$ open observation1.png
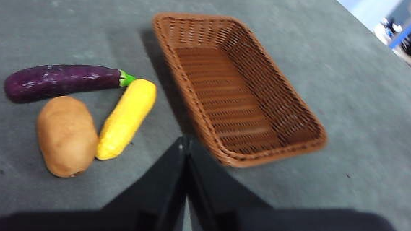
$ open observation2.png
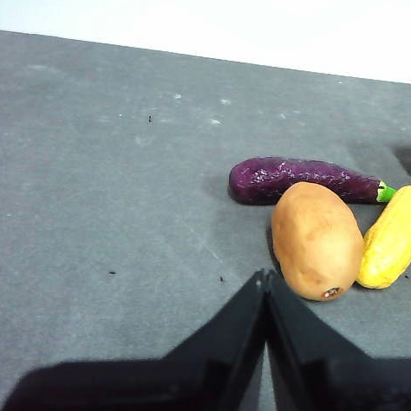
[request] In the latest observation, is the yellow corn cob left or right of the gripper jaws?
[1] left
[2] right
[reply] 2
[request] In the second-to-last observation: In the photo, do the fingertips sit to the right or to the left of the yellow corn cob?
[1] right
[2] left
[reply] 1
